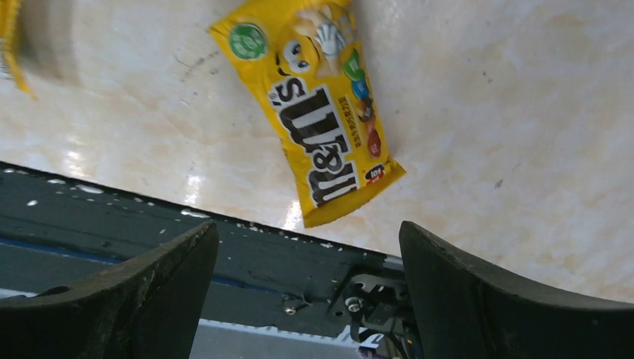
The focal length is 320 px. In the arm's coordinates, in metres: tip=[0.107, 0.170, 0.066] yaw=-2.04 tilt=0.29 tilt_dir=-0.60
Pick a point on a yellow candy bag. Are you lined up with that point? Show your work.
Yellow candy bag: at (289, 43)
Going straight down, the gripper lands at: (307, 188)
Gap right in the picture ≈ -0.007 m
Gap up in the picture ≈ 0.073 m
Picture right, in the arm's axes = (cos(yaw), sin(yaw)) = (cos(-2.04), sin(-2.04)) = (-0.452, -0.892)
Picture up, in the arm's axes = (-sin(yaw), cos(yaw)) = (0.892, -0.452)
Move = gap right × picture right + gap up × picture up = -0.007 × (-0.452, -0.892) + 0.073 × (0.892, -0.452) = (0.068, -0.027) m
Goal = tip + move = (0.107, 0.170) + (0.068, -0.027) = (0.175, 0.143) m
Length of the move = √(0.068² + (-0.027)²) = 0.073 m
Lined up (within 0.02 m)? 0.073 ≥ 0.02, so no
